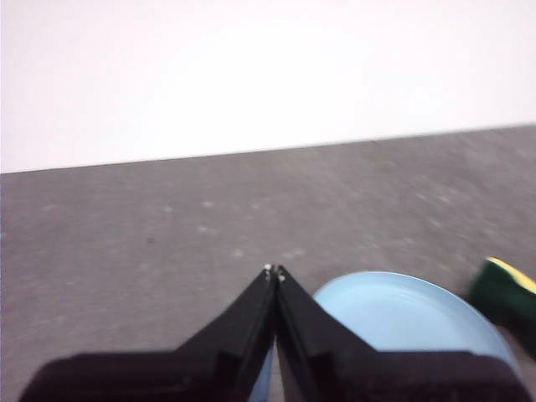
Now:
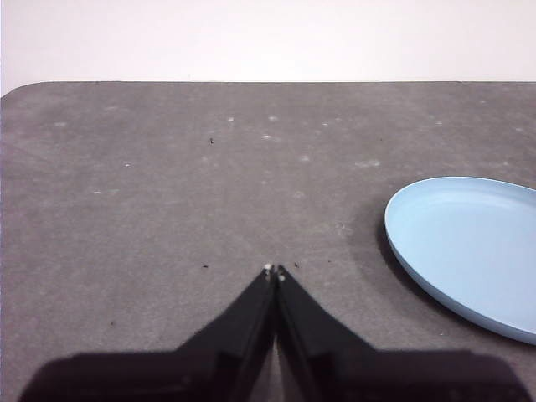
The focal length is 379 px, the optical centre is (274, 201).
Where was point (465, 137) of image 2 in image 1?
[375, 211]
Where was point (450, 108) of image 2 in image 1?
[364, 176]
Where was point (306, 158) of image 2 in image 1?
[239, 253]
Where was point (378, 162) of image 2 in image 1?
[301, 251]
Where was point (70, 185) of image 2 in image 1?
[17, 317]
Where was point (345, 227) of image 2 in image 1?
hidden
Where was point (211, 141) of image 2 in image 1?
[150, 240]
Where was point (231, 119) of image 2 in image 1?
[169, 209]
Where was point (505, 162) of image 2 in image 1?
[408, 239]
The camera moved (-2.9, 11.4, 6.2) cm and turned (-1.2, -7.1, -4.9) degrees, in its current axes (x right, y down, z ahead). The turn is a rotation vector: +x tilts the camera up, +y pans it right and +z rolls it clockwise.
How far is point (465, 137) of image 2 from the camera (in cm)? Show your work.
Match in image 1: (375, 211)
Lens distortion: small
Without the rotation = (375, 211) rotated by (1.2, 7.1, 4.9) degrees = (426, 214)
Shift in y = 214 - 137 = 77 px
Pixels from centre = 214 - 201 = 13 px
Depth = (focal length * move down - pixels from centre * move ahead) / shift = (379 * 11.4 - 13 * 6.2) / 77 = (4320.6 - 80.6) / 77 = 4240 / 77 = 55.1 cm
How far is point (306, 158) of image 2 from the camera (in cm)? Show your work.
Match in image 1: (239, 253)
Lens distortion: small
Without the rotation = (239, 253) rotated by (1.2, 7.1, 4.9) degrees = (282, 244)
Shift in y = 244 - 158 = 86 px
Pixels from centre = 244 - 201 = 43 px
Depth = (focal length * move down - pixels from centre * move ahead) / shift = (379 * 11.4 - 43 * 6.2) / 86 = (4320.6 - 266.6) / 86 = 4054 / 86 = 47.1 cm
